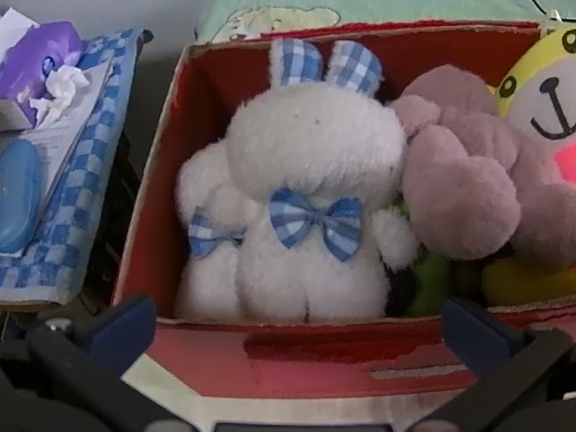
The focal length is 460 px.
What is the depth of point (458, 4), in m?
0.511
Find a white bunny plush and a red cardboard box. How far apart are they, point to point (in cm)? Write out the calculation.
White bunny plush: at (315, 153), depth: about 17.6 cm
Red cardboard box: at (393, 354), depth: about 16.7 cm
Gap across the image: about 8.4 cm
Depth gap = 17.6 - 16.7 = 0.9 cm
Total distance = sqrt(gap across the image^2 + depth gap^2) = sqrt(8.4^2 + 0.9^2) = 8.4 cm
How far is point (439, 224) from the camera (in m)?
0.160
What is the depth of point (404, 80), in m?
0.294
